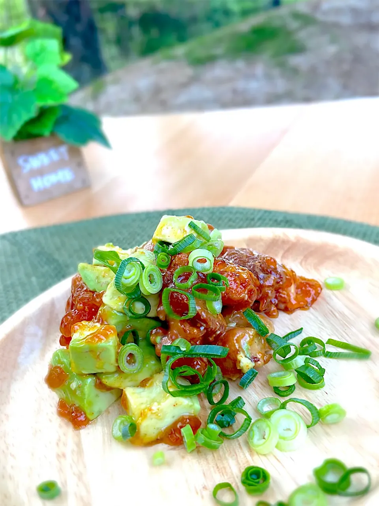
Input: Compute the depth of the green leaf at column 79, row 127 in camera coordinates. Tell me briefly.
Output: Looks like 50.4 centimeters.
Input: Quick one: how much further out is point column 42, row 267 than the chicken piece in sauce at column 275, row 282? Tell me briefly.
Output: Point column 42, row 267 sits 11.7 centimeters further back.
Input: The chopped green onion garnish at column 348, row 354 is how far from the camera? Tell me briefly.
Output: I'd say 27.4 centimeters.
